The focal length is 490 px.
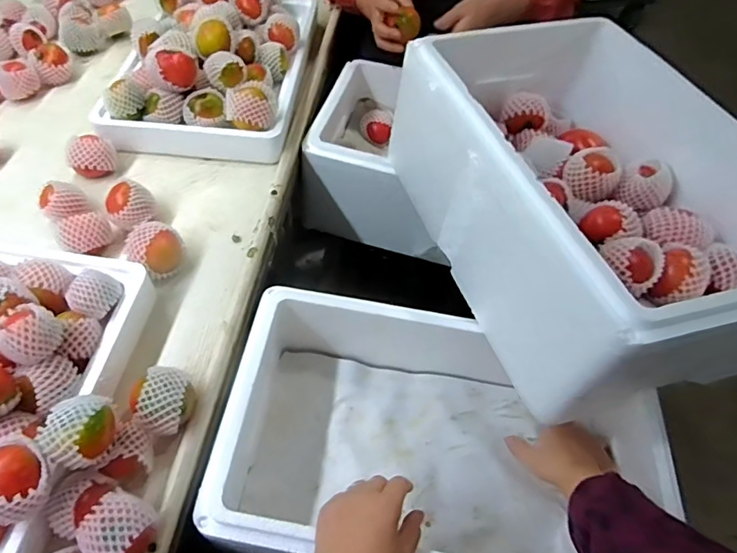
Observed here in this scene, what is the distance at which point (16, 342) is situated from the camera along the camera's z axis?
0.425 m

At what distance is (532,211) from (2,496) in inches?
20.36

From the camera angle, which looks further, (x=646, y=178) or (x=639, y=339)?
(x=646, y=178)

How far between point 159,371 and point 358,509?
24.6 centimetres

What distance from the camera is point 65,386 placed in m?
0.457

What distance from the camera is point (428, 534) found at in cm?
56.8

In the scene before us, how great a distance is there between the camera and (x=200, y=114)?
29.09 inches

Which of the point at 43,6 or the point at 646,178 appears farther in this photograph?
the point at 43,6

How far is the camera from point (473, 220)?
56.4 cm

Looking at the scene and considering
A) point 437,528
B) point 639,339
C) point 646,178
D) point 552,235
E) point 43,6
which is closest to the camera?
point 639,339

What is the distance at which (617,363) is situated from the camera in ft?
1.354

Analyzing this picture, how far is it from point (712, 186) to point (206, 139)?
66.2cm

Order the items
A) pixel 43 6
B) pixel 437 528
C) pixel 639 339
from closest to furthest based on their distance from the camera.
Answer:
pixel 639 339
pixel 437 528
pixel 43 6

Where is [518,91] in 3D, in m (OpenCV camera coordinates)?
(0.210, -0.264, 0.744)

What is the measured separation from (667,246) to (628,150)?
19.4 cm

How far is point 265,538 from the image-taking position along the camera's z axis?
1.452 ft

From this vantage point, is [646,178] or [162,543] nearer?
[162,543]

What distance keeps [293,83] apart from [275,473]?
621 millimetres

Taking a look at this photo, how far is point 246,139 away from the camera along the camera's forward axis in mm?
734

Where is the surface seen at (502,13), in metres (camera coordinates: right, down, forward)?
(0.234, -0.470, 0.935)

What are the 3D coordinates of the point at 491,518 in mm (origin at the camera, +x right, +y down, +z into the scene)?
(143, 289, 581)

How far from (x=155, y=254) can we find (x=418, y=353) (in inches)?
14.17

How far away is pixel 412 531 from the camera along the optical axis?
17.47 inches
